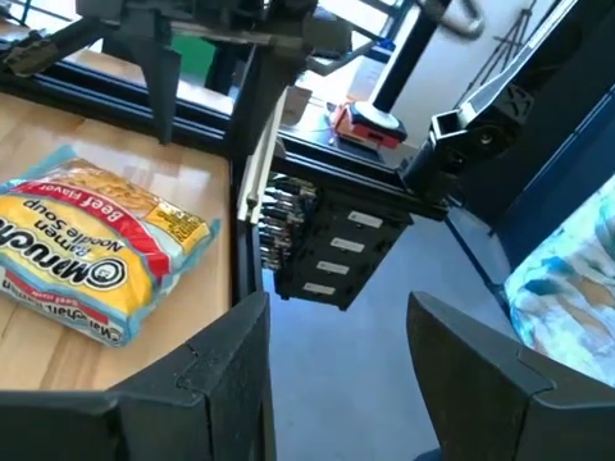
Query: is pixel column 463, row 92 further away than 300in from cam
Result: No.
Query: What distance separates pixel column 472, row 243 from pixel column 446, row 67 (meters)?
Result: 1.383m.
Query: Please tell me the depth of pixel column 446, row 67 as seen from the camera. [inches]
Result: 122.4in.
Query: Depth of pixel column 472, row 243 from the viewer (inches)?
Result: 103.9in.
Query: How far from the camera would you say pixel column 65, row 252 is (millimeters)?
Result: 223mm.
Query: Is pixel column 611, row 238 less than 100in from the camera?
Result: Yes.
